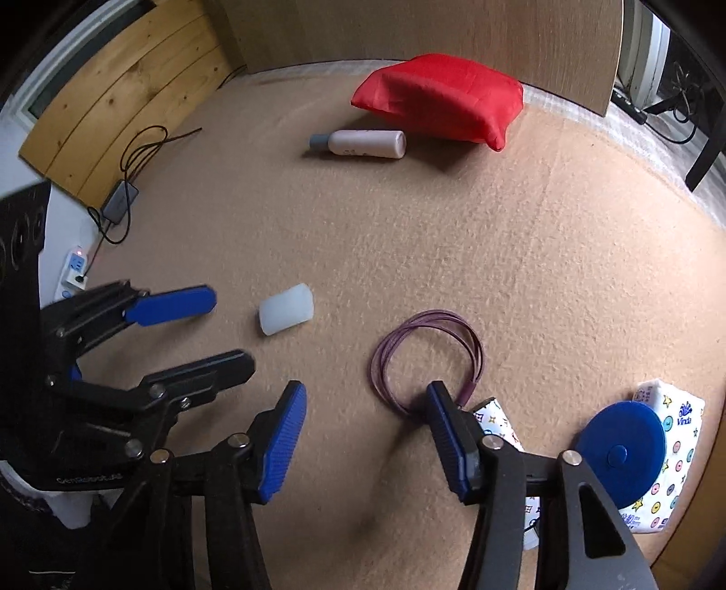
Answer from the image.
The spot at <249, 93> is further than the spot at <509, 529> by how much?
25.0cm
For the spot at <402, 244> and the spot at <510, 282>, whose distance to the camera is larger?
The spot at <402, 244>
How far off is the spot at <509, 529> from the spot at <297, 415>?
8.8cm
Could you estimate how far the spot at <331, 367> is from the camera?
14.2cm
The spot at <169, 390> — depth?
8.9cm
